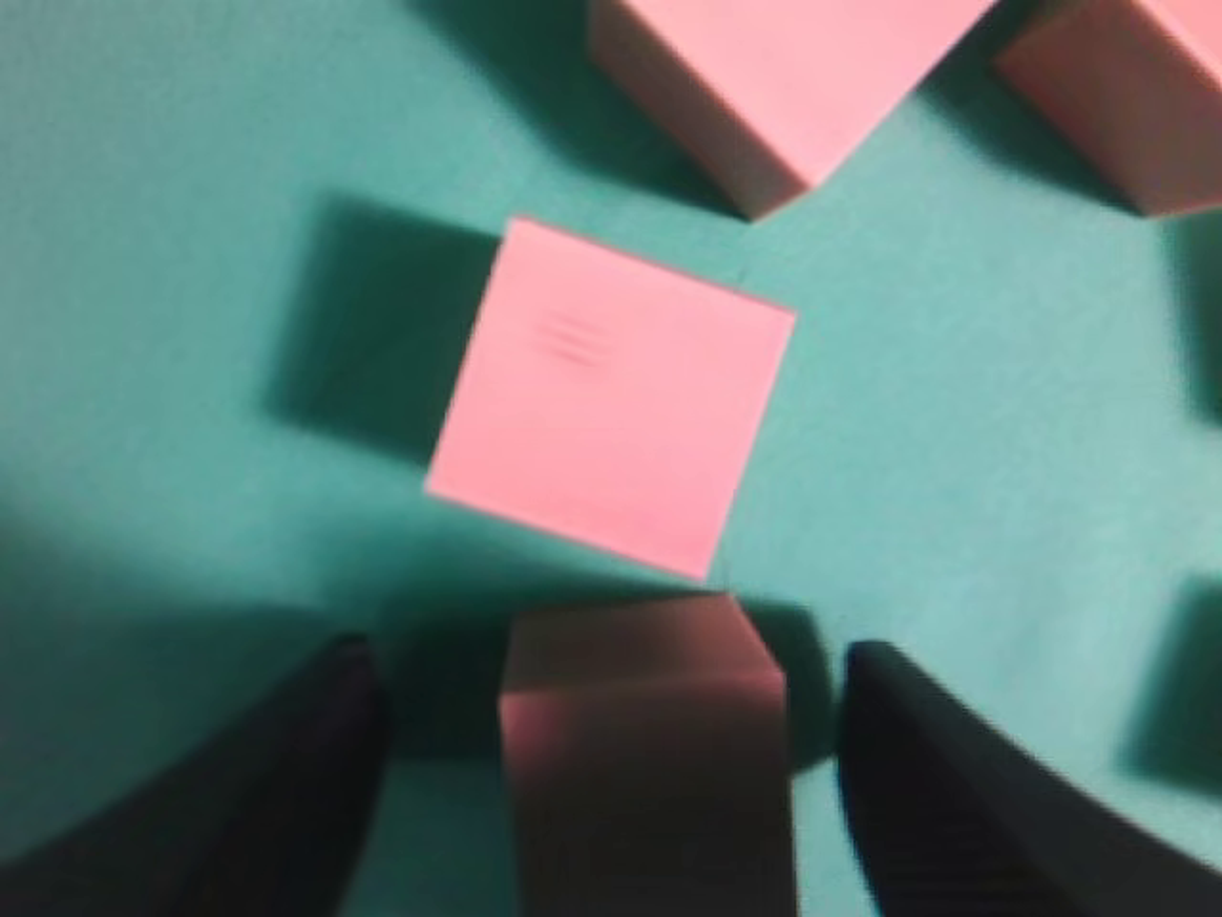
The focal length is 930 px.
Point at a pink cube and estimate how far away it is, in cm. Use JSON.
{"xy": [617, 377], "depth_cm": 9.4}
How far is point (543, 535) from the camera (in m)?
0.125
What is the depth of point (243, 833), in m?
0.077
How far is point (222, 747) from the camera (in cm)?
8.7
